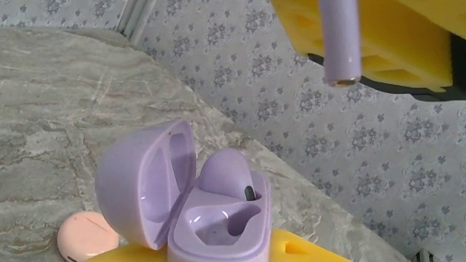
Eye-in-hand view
Would turning the camera to the left make the lid drift toward the edge of the frame?
No.

A tray lid slides in from the camera's right side. Which is hidden last: the lid or the small lilac earbud at [225, 172]?
The lid.

